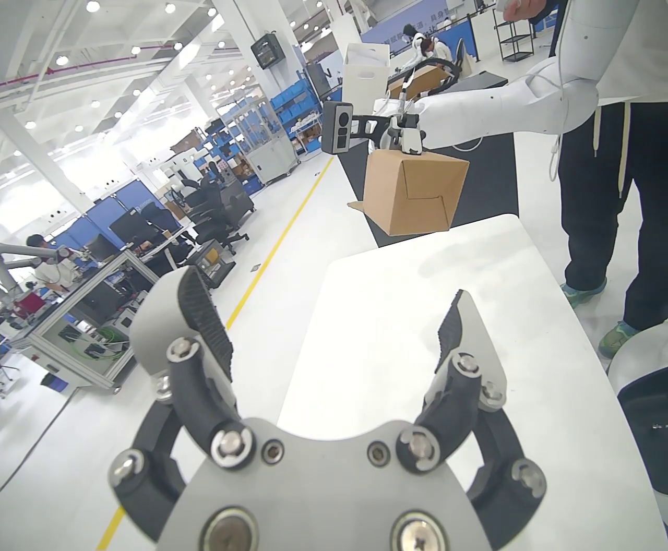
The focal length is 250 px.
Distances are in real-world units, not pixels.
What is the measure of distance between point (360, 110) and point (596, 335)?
4.566 feet

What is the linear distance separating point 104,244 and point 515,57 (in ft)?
25.194

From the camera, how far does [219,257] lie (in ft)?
10.494

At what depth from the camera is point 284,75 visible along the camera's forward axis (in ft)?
20.446

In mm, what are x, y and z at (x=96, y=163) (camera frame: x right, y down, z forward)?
(-5906, -2979, 6007)

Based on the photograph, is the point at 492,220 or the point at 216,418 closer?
the point at 216,418

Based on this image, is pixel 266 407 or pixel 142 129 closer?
pixel 266 407

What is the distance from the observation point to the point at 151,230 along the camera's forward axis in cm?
275.5

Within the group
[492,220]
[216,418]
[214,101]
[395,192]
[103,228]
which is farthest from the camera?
[214,101]

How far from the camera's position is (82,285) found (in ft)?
7.514

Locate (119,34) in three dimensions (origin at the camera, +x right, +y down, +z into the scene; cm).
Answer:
(-481.1, -569.5, 510.8)

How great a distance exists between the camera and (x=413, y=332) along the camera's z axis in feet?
1.849

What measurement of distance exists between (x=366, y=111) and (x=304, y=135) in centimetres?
646.3

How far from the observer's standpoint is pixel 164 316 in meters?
0.083

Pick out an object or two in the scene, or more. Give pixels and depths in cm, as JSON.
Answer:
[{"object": "carton", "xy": [412, 192], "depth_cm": 26.8}]

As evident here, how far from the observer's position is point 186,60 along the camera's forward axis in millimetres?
6136

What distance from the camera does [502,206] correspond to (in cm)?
119.2

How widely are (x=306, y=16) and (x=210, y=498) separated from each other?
903.8 centimetres
